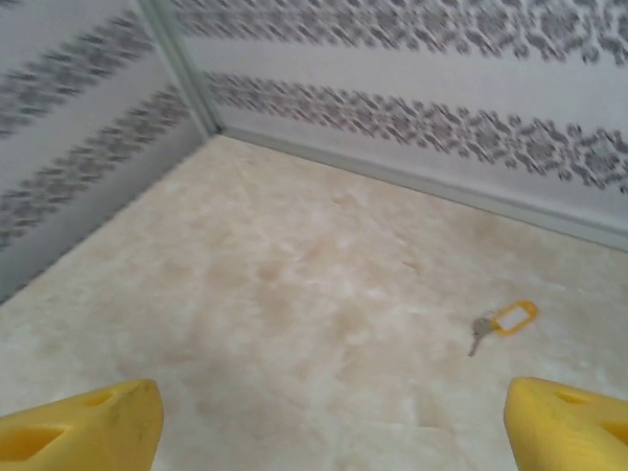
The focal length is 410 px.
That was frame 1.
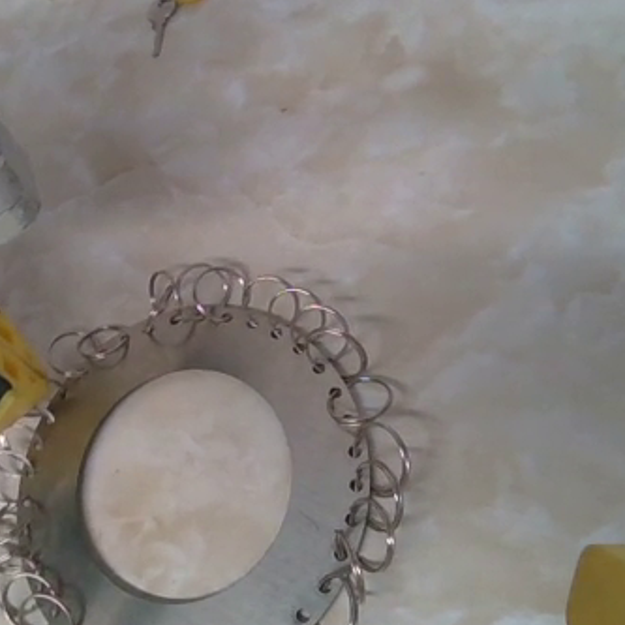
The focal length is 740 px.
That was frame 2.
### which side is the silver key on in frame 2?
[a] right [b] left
b

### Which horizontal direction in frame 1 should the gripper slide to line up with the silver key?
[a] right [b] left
a

